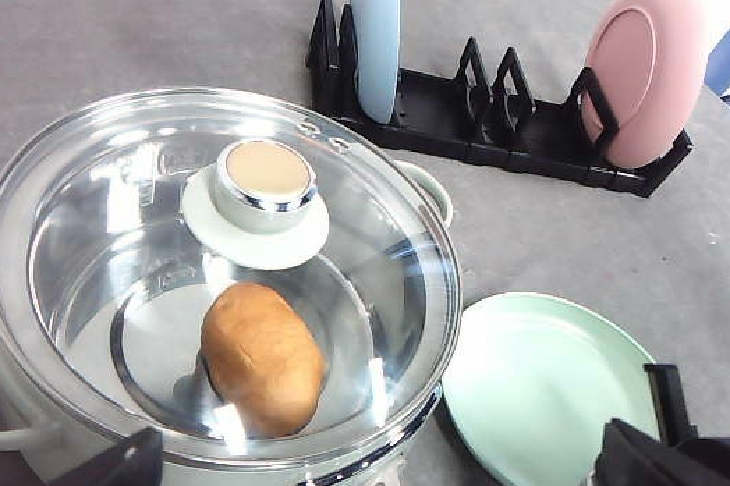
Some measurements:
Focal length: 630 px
### Let's figure out how wide the potato is. Give it in centimetres.
8.3 centimeters

